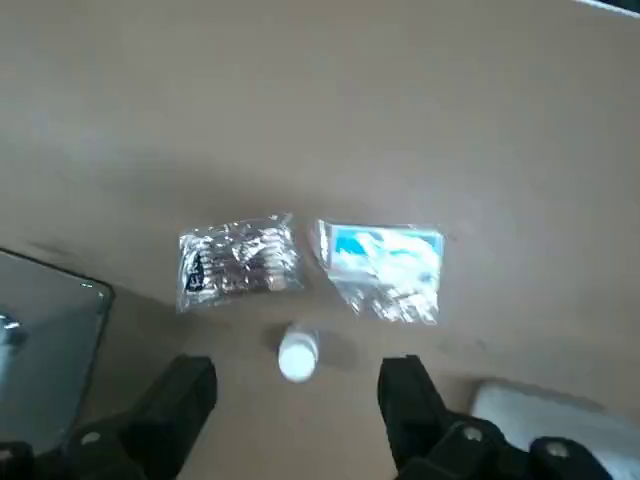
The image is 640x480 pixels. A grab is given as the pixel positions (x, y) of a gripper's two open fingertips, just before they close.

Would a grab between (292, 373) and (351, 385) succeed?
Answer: No

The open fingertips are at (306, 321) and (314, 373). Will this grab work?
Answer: Yes

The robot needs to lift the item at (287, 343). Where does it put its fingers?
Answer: [[270, 342], [328, 354]]

